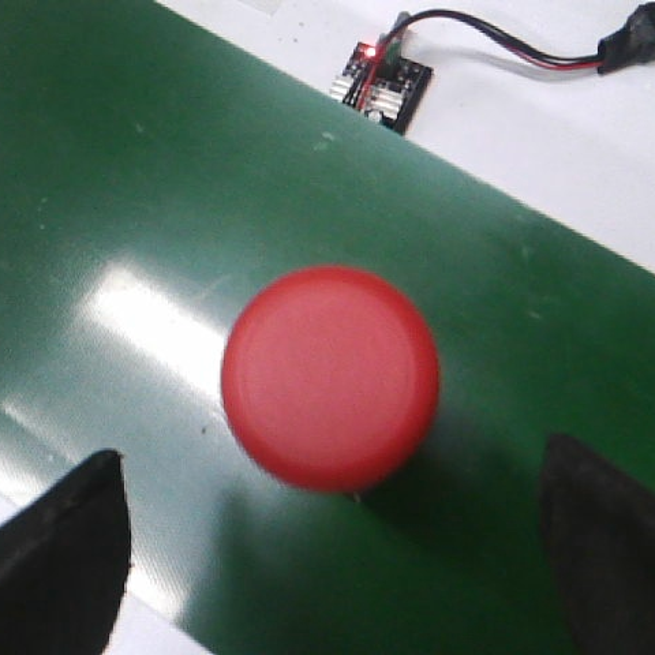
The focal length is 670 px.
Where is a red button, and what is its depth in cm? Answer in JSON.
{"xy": [329, 362], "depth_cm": 11.1}
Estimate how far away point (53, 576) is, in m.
0.087
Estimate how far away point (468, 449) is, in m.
0.181
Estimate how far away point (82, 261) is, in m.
0.202
